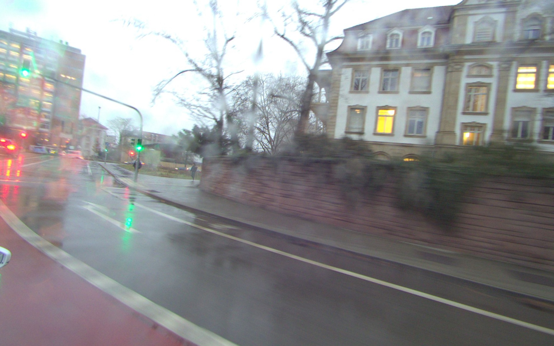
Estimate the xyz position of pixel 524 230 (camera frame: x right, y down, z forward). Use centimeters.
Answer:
(666, 129, 770)

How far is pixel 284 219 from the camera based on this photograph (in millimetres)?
11244

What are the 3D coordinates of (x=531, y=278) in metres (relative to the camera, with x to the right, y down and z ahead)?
(5.78, 2.14, 6.52)

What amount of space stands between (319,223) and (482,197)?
5.19 meters

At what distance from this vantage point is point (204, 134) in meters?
21.4

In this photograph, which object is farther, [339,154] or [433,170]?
[339,154]

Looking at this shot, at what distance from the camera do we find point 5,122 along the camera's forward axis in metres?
50.3

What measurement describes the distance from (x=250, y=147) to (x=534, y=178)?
1275 cm

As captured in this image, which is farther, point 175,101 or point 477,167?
point 175,101

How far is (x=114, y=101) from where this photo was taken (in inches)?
760

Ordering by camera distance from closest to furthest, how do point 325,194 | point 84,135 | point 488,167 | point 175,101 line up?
point 488,167 < point 325,194 < point 175,101 < point 84,135

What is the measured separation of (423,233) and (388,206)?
132cm

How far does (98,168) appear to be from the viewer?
5212 cm

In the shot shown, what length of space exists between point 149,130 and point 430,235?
56506 millimetres

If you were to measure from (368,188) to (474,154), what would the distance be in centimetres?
324

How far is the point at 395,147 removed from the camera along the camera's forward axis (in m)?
29.4

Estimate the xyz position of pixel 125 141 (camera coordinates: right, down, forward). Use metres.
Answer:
(-28.92, -7.15, 53.99)

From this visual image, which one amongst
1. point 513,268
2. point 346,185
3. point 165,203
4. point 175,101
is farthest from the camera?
point 175,101

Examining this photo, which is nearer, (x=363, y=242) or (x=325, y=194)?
(x=363, y=242)

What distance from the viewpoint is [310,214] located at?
11415mm

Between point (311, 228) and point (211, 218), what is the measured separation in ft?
12.0

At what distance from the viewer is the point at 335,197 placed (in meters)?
10.7

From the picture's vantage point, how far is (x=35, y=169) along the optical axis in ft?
174
